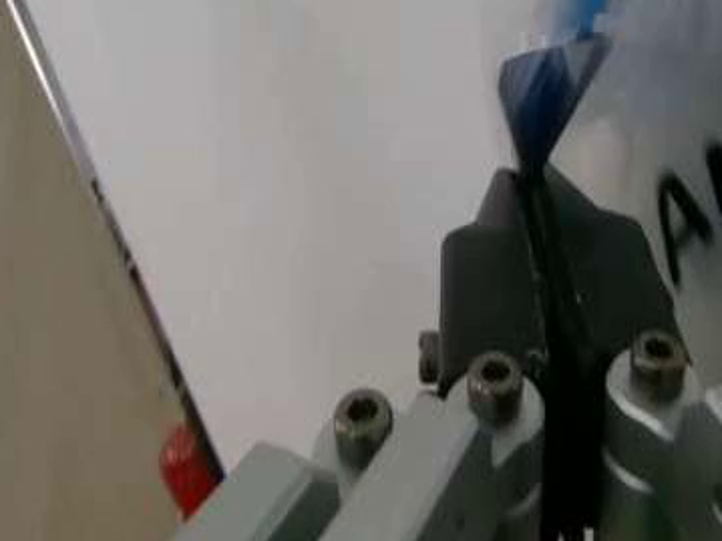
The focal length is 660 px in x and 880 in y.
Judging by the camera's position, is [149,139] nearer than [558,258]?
No

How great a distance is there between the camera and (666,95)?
23.0 cm

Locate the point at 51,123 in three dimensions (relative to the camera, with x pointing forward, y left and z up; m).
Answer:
(1.902, 0.834, 0.306)

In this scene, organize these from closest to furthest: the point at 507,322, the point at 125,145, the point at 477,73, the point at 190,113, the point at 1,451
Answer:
1. the point at 507,322
2. the point at 477,73
3. the point at 190,113
4. the point at 125,145
5. the point at 1,451

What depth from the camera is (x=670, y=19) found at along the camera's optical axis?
0.723ft

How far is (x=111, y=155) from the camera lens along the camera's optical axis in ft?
2.58

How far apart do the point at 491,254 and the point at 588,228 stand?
0.02 meters

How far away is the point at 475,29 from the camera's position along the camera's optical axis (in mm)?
319

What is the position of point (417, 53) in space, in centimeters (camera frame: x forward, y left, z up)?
(35.7, -3.2, 9.0)

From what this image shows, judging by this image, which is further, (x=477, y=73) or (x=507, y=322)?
(x=477, y=73)

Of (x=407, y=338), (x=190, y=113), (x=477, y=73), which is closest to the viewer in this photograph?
(x=477, y=73)

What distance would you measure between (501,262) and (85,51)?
71.4 centimetres

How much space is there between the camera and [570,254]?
4.50 inches

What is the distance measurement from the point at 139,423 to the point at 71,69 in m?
1.33

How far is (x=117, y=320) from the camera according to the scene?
1.96m

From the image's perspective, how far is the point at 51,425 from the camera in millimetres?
1915

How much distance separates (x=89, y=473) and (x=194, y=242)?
1.44 meters

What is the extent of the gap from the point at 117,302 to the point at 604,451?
1996 millimetres

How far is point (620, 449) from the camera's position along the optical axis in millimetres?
89

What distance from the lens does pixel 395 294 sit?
45.0 cm

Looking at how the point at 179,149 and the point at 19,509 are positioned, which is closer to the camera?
the point at 179,149

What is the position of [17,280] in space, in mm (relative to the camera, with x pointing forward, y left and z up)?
(1888, 900, -14)

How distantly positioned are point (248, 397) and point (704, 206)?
1.846 ft
